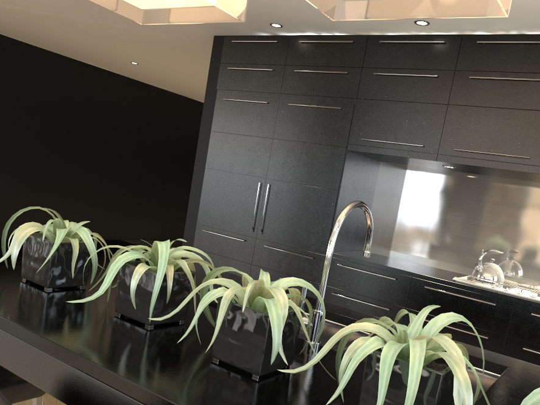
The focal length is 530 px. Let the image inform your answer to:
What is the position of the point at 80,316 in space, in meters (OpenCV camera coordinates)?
(-0.50, 0.30, 1.38)

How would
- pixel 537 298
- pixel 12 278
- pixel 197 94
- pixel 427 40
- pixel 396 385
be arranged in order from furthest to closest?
1. pixel 197 94
2. pixel 427 40
3. pixel 537 298
4. pixel 12 278
5. pixel 396 385

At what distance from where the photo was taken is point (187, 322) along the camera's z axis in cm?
149

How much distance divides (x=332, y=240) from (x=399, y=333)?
1.54 ft

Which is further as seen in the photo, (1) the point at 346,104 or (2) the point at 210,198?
(2) the point at 210,198

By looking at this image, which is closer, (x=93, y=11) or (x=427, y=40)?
(x=427, y=40)

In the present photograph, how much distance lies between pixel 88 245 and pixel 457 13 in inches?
49.5

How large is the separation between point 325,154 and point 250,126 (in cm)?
81

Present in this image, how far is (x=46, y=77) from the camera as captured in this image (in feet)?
24.8

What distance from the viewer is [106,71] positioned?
27.3ft

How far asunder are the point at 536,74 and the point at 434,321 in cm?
304

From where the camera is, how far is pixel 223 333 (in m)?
1.20

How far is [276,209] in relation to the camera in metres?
4.57

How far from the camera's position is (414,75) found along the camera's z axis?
13.0 ft

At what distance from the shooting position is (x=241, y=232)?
4.77 metres

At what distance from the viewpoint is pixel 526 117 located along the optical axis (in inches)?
139

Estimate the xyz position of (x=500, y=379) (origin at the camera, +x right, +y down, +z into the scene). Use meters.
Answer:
(0.64, 0.49, 1.44)

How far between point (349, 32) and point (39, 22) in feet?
11.5

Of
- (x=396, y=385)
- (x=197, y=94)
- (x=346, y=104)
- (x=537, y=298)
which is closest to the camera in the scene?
(x=396, y=385)

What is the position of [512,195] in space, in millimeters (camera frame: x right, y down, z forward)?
(1897, -51, 4179)

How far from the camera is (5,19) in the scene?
19.9 feet

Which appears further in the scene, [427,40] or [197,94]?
[197,94]

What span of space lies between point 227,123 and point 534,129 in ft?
8.37
